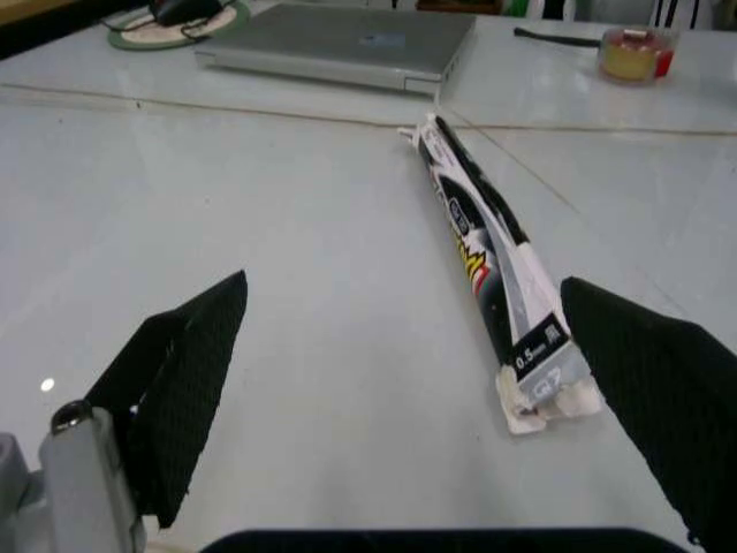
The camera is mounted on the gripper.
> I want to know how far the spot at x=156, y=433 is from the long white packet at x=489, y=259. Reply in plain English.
The Euclidean distance from the spot at x=156, y=433 to the long white packet at x=489, y=259 measures 0.156 m.
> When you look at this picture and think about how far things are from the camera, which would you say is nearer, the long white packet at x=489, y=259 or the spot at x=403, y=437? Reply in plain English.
Between the long white packet at x=489, y=259 and the spot at x=403, y=437, the one that comes first in depth is the spot at x=403, y=437.
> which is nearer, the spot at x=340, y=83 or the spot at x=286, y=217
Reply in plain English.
Looking at the spot at x=340, y=83 and the spot at x=286, y=217, what sits nearer the lens is the spot at x=286, y=217.
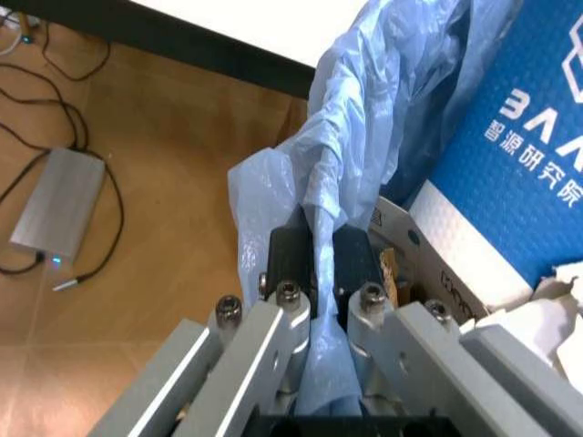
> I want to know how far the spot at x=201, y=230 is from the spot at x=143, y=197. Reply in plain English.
The Euclidean distance from the spot at x=201, y=230 to the spot at x=143, y=197 measures 0.198 m.
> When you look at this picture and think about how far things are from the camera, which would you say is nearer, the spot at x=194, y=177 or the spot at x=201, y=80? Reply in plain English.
Between the spot at x=194, y=177 and the spot at x=201, y=80, the one that comes first in depth is the spot at x=194, y=177.
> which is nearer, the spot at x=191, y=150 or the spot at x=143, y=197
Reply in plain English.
Looking at the spot at x=191, y=150 and the spot at x=143, y=197, what sits nearer the lens is the spot at x=143, y=197.
